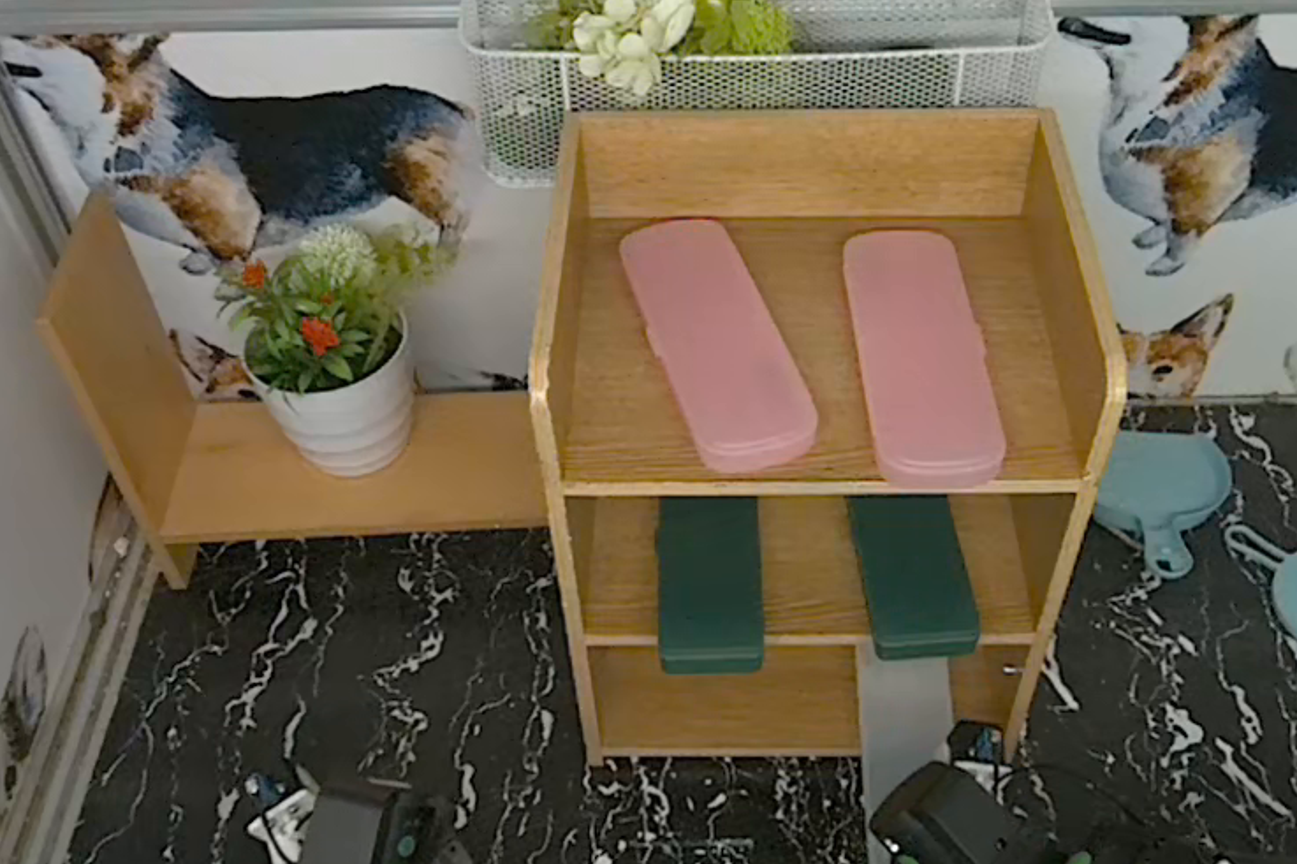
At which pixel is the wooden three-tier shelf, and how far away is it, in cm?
(1037, 301), 86.2 cm
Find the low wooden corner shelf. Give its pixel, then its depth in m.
(203, 470), 1.117 m
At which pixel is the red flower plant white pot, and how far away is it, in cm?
(328, 342), 99.4 cm
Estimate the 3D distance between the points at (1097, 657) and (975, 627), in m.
0.26
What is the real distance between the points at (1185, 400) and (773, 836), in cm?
62.9
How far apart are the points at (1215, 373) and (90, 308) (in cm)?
97.7
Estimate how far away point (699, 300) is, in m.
0.84
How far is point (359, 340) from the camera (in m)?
1.01
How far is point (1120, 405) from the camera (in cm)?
71.2
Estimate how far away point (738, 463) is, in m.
0.77
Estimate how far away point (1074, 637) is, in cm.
108.5
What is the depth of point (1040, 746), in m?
1.01
